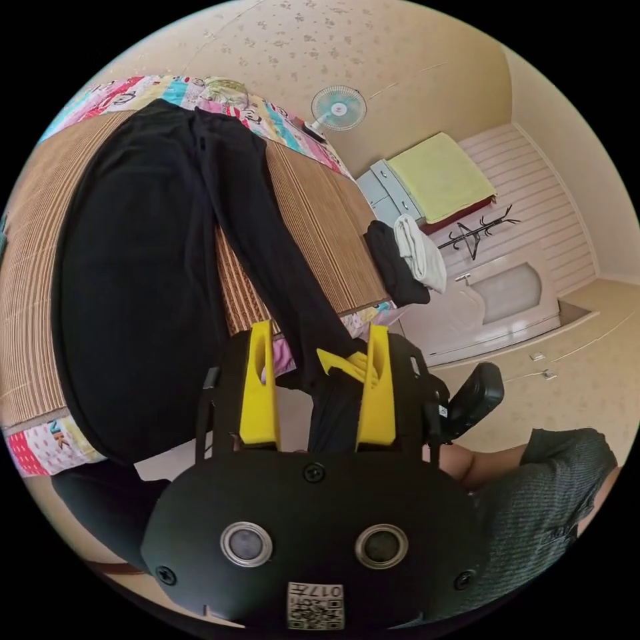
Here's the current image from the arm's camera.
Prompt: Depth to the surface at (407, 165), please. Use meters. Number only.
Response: 1.576

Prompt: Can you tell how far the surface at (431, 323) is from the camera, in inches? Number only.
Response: 91.1

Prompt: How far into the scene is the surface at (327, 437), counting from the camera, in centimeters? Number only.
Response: 42.6

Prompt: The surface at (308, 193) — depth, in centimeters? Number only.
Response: 59.2

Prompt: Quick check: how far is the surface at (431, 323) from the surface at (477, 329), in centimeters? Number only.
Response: 64.9

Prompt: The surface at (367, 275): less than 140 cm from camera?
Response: yes

